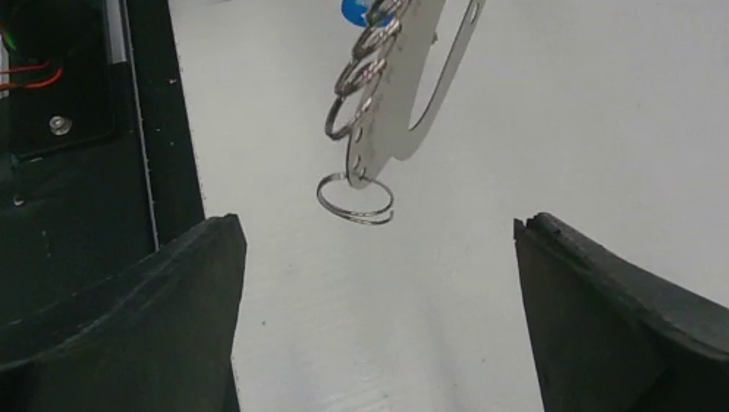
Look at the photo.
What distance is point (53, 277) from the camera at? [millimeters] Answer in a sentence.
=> The range from the camera to point (53, 277) is 400 mm.
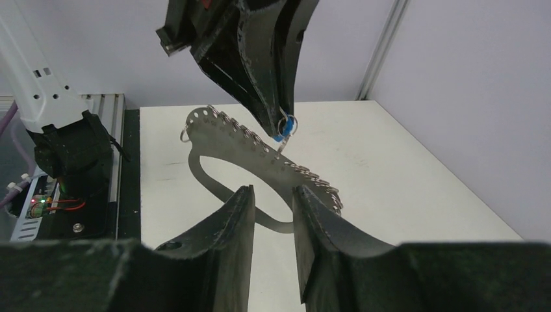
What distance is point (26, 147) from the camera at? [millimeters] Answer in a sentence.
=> The range from the camera to point (26, 147) is 511 mm.
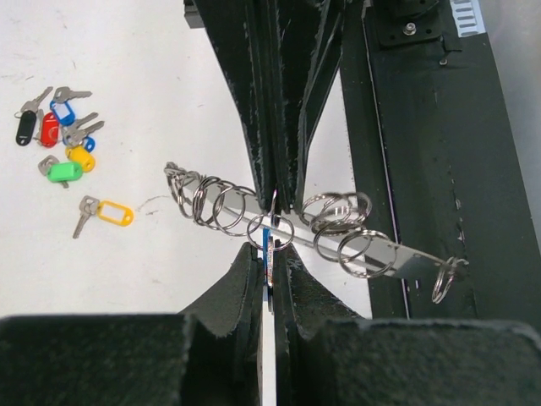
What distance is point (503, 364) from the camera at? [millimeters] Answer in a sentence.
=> The range from the camera to point (503, 364) is 29 mm.
